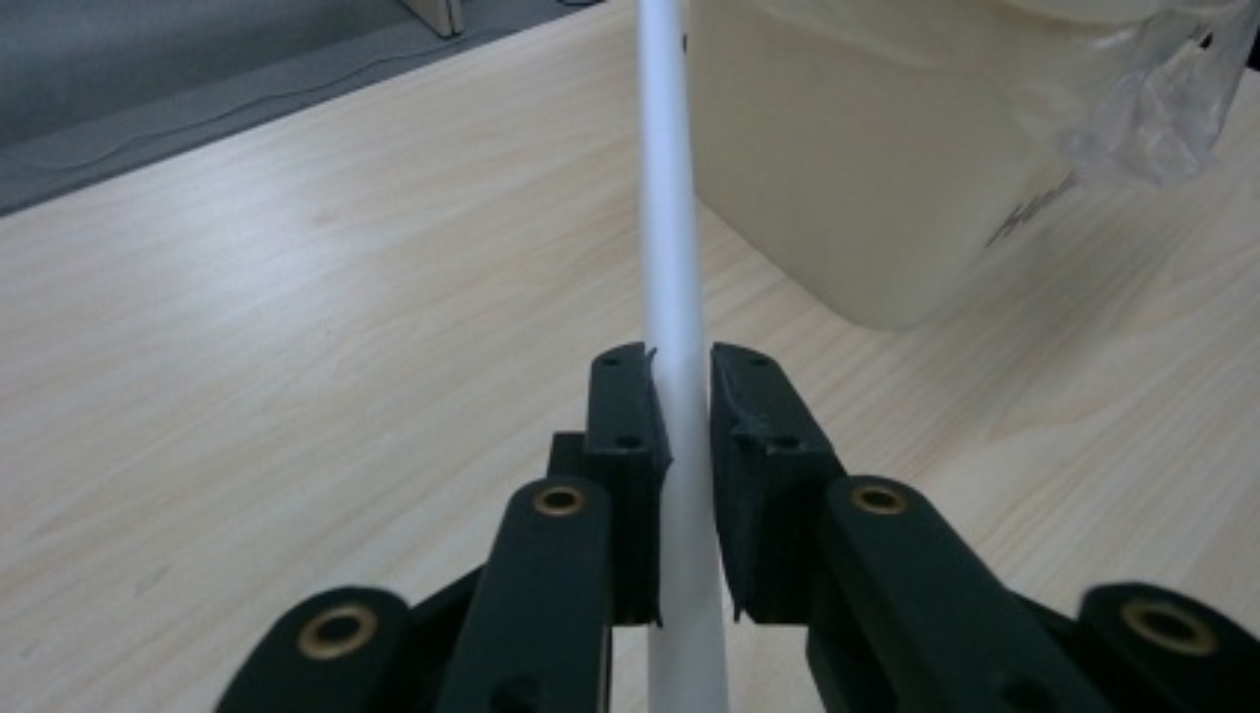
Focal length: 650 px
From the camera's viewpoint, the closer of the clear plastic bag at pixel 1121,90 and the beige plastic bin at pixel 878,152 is the clear plastic bag.
